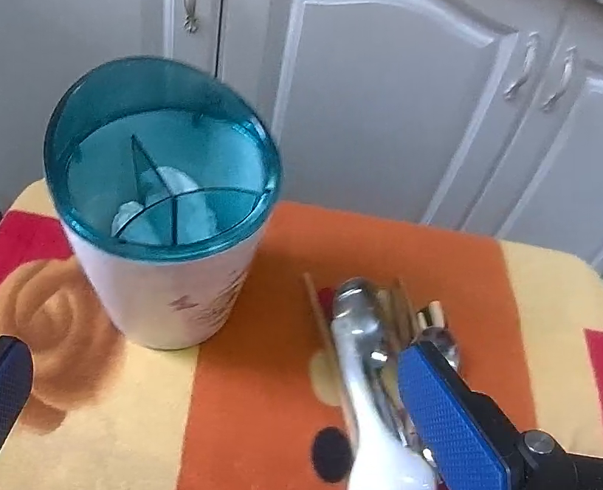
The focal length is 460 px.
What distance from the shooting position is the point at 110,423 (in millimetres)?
238

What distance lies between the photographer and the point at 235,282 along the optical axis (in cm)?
23.9

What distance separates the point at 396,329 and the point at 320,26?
15.31 inches

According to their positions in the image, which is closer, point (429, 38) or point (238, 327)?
point (238, 327)

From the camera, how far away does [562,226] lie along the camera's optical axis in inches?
30.64

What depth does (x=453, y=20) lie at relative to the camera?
1.657ft

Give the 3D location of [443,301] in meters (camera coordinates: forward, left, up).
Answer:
(0.353, -0.116, -0.045)

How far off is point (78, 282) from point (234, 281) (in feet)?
0.44

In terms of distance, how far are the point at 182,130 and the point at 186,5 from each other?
325 mm

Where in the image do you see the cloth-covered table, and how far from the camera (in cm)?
(258, 480), 23.9 cm

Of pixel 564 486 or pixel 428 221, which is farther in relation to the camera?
pixel 428 221

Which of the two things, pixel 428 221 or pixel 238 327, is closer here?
pixel 238 327

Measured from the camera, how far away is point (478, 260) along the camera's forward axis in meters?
0.39

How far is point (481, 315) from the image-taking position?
35.2cm

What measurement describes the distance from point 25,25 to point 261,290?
20.62 inches

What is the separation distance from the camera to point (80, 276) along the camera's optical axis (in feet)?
0.98

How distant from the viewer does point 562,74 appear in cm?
54.5

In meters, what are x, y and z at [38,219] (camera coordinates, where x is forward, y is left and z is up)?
(0.320, 0.209, 0.019)

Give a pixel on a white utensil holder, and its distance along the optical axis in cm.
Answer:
(164, 214), 24.8 cm
